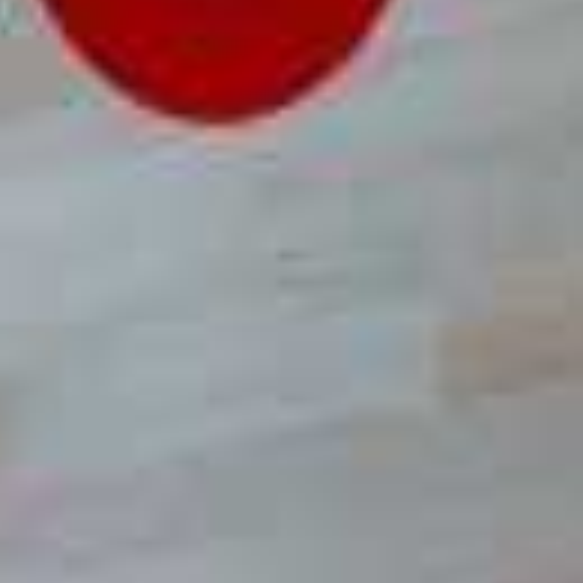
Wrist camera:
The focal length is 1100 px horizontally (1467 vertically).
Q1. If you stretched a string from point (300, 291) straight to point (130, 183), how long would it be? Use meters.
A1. 0.067 meters

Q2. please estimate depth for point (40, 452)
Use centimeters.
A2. 41.0 centimeters

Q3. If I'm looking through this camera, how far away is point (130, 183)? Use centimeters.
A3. 36.8 centimeters

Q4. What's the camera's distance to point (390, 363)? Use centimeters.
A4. 40.5 centimeters

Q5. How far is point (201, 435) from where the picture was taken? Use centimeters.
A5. 41.2 centimeters

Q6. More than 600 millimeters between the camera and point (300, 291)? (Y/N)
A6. N

